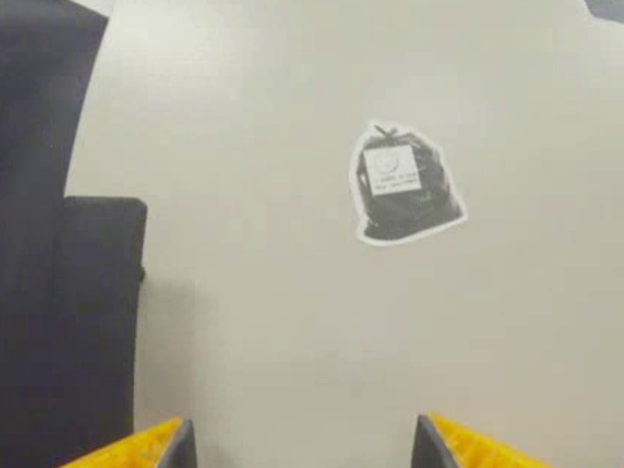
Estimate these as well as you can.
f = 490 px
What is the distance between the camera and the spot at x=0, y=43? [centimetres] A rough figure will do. 78 centimetres.
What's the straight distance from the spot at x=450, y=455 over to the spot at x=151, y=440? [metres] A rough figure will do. 0.09 metres.
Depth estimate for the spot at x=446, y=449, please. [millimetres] 123 millimetres.
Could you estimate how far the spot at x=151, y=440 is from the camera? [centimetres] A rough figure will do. 13 centimetres.
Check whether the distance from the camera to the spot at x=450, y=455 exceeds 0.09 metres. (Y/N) Y.
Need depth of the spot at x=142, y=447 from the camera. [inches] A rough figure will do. 5 inches.
